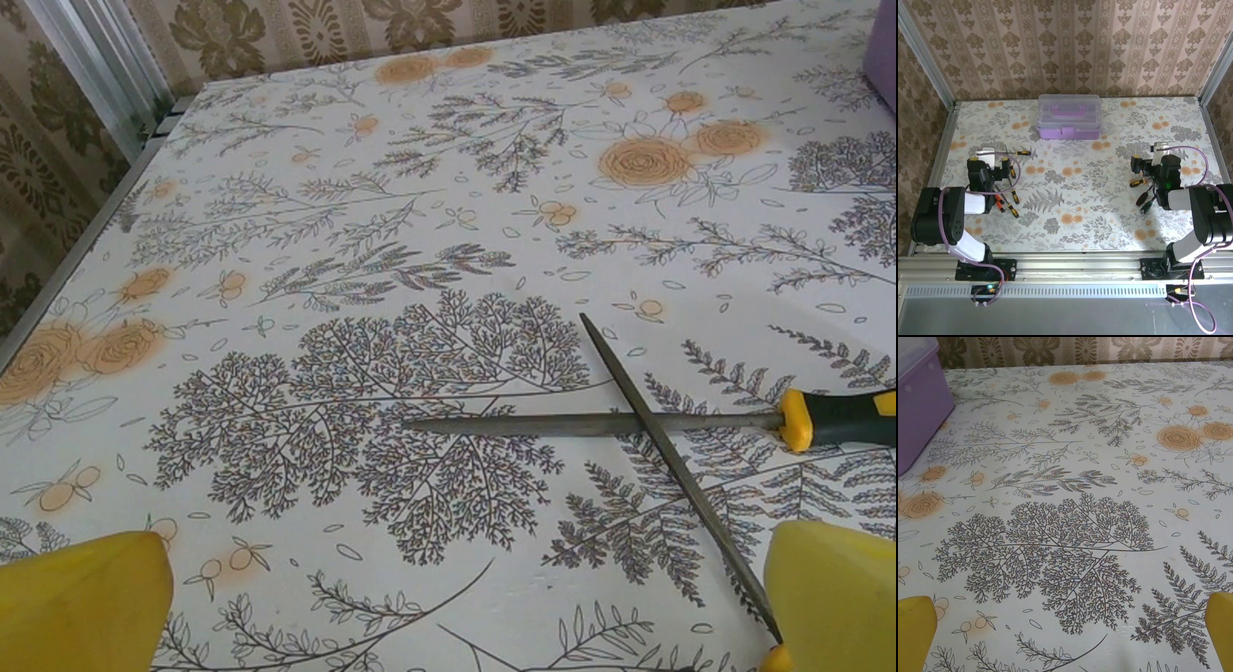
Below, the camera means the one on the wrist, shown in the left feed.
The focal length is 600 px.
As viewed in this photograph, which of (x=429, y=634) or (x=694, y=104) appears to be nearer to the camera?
(x=429, y=634)

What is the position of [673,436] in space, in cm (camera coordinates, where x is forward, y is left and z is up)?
(17.9, -6.8, -3.0)

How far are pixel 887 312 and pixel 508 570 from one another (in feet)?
0.50

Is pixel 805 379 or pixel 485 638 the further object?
pixel 805 379

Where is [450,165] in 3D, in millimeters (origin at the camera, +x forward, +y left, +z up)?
(298, -1, 84)

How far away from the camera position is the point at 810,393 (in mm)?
180

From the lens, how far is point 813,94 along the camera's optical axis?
0.938ft

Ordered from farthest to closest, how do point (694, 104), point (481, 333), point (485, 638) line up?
point (694, 104) → point (481, 333) → point (485, 638)

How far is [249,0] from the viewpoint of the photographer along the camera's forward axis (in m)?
0.41

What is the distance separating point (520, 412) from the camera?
0.19 m

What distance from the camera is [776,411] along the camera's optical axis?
17.8 cm

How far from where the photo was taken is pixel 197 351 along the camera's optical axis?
239mm

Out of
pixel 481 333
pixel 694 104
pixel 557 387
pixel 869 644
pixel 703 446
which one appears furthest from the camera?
pixel 694 104

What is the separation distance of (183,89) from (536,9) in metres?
0.27

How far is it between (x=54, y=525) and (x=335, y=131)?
241 mm

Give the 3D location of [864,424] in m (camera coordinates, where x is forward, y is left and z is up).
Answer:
(0.159, -0.113, -0.024)

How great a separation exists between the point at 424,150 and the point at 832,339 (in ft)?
0.68

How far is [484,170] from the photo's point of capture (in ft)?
0.95

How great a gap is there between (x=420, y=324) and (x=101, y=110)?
1.131 feet

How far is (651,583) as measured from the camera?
0.499 ft

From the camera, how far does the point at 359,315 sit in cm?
23.7

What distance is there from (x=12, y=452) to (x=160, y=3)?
0.34 m

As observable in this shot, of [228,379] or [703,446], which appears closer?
[703,446]
